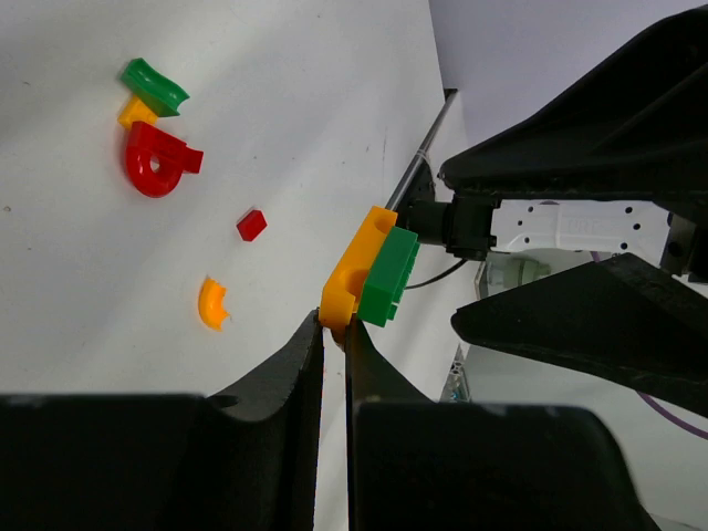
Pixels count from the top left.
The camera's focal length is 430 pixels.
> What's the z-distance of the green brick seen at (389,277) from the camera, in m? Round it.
The depth is 0.13 m.
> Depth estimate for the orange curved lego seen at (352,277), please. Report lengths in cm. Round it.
Estimated at 13 cm.
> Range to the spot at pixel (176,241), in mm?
The camera is 307 mm from the spot at pixel (176,241).
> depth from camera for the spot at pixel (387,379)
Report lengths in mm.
It's 87 mm away.
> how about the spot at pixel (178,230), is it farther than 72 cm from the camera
no
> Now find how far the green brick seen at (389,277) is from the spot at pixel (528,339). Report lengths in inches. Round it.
Just about 2 in.
